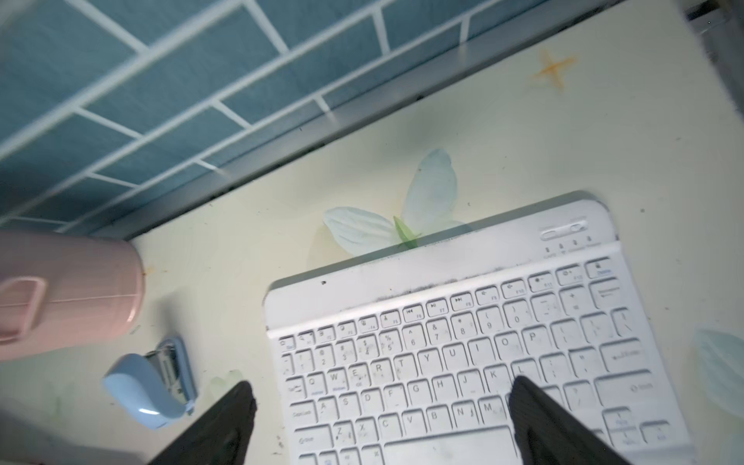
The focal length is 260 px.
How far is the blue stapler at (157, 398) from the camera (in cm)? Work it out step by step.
Actual span: about 5.4 cm
Edge pixels: (139, 355), (168, 424)
Apparent span = sqrt((168 - 139)^2 + (424 - 355)^2) = 75 px
Depth = focal length * actual span / apparent span = 260 * 5.4 / 75 = 18.7 cm
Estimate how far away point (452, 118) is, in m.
0.198
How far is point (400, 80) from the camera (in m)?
0.211
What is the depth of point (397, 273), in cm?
19.2
